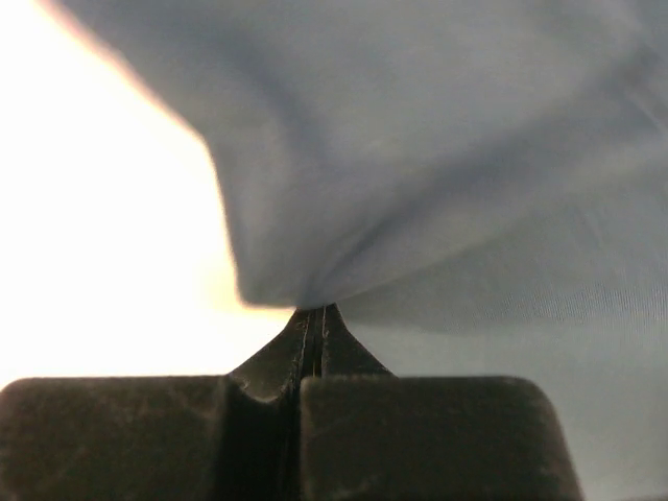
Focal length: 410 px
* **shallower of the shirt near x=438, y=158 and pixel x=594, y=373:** shirt near x=438, y=158
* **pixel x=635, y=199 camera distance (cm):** 12.8
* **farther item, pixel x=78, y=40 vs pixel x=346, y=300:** pixel x=346, y=300
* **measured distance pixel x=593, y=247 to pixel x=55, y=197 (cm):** 18.2
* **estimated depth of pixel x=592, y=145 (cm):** 12.2
